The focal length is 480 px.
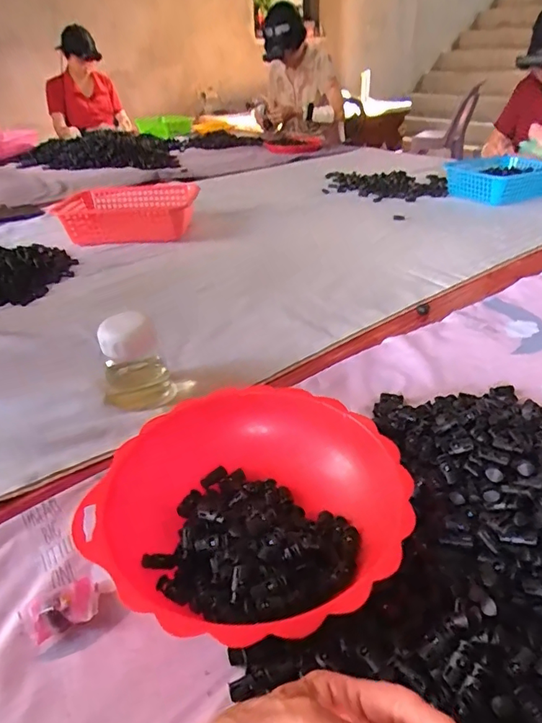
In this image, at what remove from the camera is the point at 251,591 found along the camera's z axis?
342 mm

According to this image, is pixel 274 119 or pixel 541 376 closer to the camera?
pixel 541 376

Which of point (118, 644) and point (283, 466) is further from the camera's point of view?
point (283, 466)

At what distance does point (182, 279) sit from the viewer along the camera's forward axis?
2.747 ft

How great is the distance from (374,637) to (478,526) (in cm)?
11.9

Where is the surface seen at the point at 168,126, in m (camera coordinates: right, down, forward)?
(-0.453, -1.046, 2.153)

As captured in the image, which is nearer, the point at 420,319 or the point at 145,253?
the point at 420,319

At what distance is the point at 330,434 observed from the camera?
1.393 ft

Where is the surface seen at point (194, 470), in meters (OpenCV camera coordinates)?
(-0.073, 0.104, 0.463)

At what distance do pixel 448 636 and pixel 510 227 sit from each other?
1058mm

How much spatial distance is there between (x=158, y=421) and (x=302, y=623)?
9.02 inches

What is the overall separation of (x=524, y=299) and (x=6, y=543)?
0.764 m

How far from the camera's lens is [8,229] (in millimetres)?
1180

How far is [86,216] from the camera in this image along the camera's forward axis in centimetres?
103.6

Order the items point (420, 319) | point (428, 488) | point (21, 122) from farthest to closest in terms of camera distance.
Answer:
point (21, 122) > point (420, 319) > point (428, 488)

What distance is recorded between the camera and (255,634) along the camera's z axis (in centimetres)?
29.7

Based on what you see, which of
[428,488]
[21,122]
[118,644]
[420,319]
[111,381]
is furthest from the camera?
[21,122]

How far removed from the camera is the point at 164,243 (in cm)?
100.9

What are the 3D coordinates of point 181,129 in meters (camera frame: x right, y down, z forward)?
(-0.388, -1.005, 2.096)

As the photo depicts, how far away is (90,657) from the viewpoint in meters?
0.350

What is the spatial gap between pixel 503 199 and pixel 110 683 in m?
1.303

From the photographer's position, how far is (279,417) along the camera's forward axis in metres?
0.451

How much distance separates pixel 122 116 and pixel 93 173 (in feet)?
3.221
